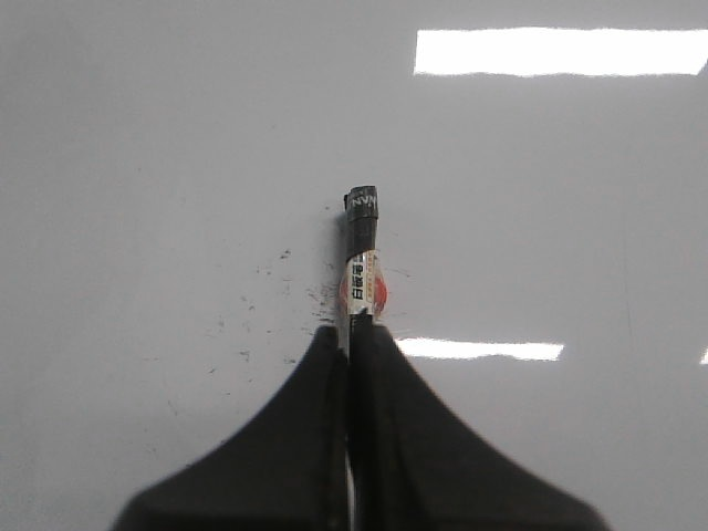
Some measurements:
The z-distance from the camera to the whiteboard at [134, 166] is 36.3 centimetres.
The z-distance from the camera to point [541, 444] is 32.4 centimetres.
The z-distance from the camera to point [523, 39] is 39.0 centimetres.
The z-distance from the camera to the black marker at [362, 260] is 31.5 centimetres.
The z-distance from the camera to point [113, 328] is 33.8 centimetres.
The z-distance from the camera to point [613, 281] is 35.2 centimetres.
